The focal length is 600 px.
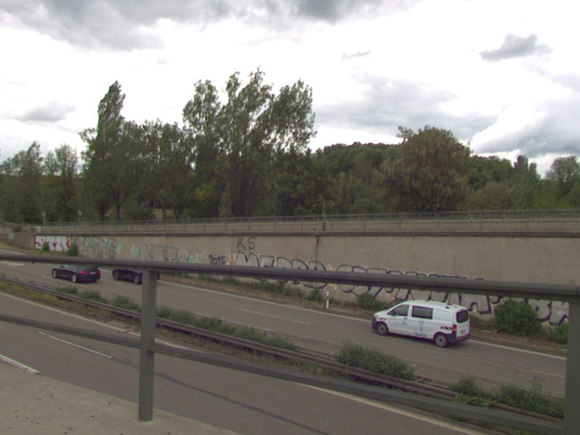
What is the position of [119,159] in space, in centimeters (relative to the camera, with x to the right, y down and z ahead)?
(-1856, -607, 6401)

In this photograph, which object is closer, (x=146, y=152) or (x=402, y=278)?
(x=402, y=278)

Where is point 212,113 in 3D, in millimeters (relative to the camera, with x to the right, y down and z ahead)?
(-8629, -11149, 65791)

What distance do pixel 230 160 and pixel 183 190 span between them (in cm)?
659

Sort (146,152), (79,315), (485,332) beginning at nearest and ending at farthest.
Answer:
(485,332)
(79,315)
(146,152)

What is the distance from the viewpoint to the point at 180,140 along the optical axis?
68526 millimetres

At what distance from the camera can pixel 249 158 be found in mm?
60261

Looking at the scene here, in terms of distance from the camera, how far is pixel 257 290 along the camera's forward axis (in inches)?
1739

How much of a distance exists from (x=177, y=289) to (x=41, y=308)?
11.9 meters

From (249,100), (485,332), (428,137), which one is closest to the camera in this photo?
(485,332)

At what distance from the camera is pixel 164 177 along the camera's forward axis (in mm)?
63963

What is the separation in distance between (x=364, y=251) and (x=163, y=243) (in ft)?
66.1

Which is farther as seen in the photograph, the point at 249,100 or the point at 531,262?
the point at 249,100

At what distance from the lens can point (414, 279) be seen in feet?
121

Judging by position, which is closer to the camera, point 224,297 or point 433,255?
point 433,255

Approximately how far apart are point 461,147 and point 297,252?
14.7 meters

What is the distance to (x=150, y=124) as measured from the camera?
65399mm

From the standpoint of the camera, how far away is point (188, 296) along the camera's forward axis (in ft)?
136

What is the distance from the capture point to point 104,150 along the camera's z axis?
238ft

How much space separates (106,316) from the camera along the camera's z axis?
31.8m

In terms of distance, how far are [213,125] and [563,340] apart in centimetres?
5000

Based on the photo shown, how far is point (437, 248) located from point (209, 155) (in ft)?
115

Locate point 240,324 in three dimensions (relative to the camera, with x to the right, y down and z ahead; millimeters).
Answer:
(-2737, 5643, 32668)
